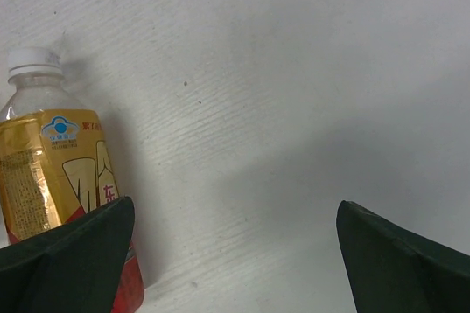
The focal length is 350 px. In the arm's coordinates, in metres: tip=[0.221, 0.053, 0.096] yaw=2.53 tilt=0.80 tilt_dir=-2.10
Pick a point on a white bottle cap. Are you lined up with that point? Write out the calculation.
White bottle cap: at (25, 59)
Going straight down, the gripper lands at: (249, 181)
Offset right in the picture ≈ -0.131 m
Offset up in the picture ≈ 0.077 m
Picture right, in the arm's axes = (cos(yaw), sin(yaw)) = (cos(2.53), sin(2.53)) = (-0.819, 0.574)
Picture up, in the arm's axes = (-sin(yaw), cos(yaw)) = (-0.574, -0.819)
Move = offset right × picture right + offset up × picture up = -0.131 × (-0.819, 0.574) + 0.077 × (-0.574, -0.819) = (0.063, -0.138) m
Target = tip + move = (0.221, 0.053) + (0.063, -0.138) = (0.284, -0.085) m
Length of the move = √(0.063² + (-0.138)²) = 0.152 m
Lined up (within 0.02 m)? 0.152 ≥ 0.02, so no
